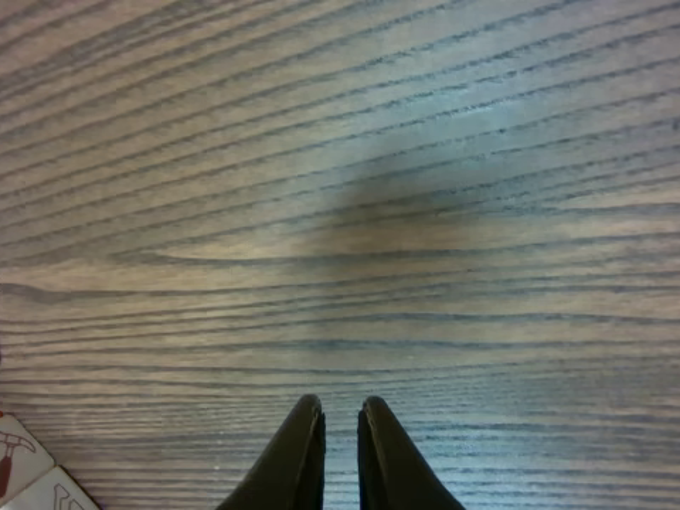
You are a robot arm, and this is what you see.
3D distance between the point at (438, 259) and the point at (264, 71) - 8.8cm
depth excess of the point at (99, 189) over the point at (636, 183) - 3.0cm
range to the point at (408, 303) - 15.9cm
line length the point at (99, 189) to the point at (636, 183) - 18.6cm
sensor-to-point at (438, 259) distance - 15.5cm
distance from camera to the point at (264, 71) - 15.8cm
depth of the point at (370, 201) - 15.7cm
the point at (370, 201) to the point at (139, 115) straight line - 9.0cm
